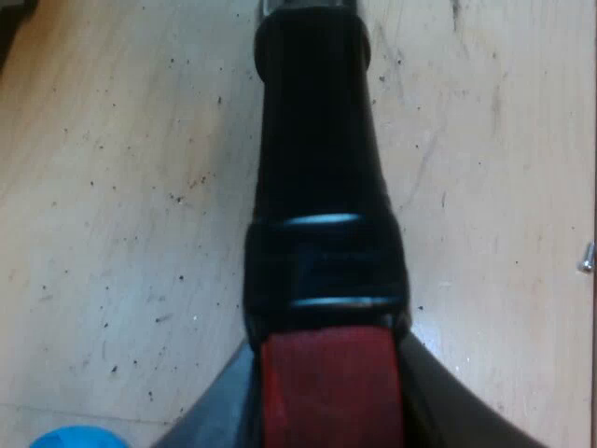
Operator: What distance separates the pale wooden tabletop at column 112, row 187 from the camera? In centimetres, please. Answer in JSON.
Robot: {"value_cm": 25.9}
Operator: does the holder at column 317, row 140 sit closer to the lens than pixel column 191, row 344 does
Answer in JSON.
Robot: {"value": true}
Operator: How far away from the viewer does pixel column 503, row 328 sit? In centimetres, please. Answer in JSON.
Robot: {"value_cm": 23.3}
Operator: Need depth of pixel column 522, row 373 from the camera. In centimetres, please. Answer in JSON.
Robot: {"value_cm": 22.7}
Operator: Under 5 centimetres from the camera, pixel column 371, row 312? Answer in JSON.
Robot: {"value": false}
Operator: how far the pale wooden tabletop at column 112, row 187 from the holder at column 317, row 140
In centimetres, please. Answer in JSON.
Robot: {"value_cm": 18.3}
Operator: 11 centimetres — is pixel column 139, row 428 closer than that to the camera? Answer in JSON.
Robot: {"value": false}
